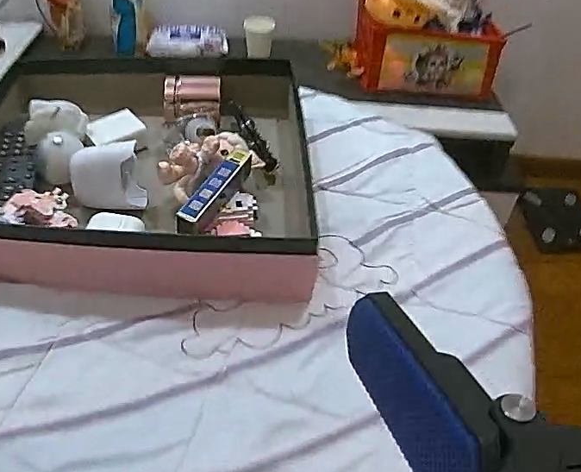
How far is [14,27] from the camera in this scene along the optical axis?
1.203 m

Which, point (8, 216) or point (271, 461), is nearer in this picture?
point (271, 461)

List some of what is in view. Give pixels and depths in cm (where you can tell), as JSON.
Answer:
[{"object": "pink pig doll", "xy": [202, 155], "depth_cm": 39.0}, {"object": "flat white block", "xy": [118, 125], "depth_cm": 44.5}, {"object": "small white earbud case", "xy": [115, 220]}]

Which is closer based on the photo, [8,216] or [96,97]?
[8,216]

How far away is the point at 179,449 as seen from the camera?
28.4cm

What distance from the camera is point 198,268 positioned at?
1.116 ft

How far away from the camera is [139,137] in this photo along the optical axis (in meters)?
0.449

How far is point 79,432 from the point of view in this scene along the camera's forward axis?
0.918 ft

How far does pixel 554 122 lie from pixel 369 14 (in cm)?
82.9

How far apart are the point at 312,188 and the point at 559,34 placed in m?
1.341

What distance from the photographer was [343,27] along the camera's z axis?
51.44 inches

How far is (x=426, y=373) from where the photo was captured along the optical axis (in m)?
0.094

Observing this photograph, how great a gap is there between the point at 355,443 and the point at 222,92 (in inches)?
13.70

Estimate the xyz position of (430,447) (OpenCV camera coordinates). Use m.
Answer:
(0.027, 0.038, 0.090)

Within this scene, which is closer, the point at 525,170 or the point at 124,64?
the point at 124,64

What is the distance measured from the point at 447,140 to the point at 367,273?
801 mm

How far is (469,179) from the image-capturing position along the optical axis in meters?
1.181

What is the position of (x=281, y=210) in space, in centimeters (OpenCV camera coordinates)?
(-0.7, -2.0, 42.6)
